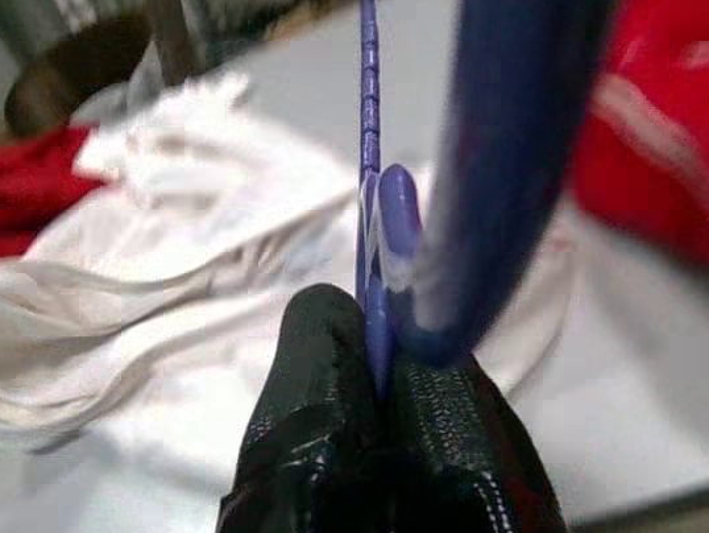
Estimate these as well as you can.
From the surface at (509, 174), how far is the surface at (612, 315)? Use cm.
Roughly 16.3 cm in a straight line.
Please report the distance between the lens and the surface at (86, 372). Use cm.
It's roughly 27.3 cm from the lens.
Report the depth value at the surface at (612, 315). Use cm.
The camera is 20.4 cm from the surface at (612, 315).
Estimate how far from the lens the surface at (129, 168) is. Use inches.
About 17.7 in.
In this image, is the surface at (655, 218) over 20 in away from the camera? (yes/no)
No
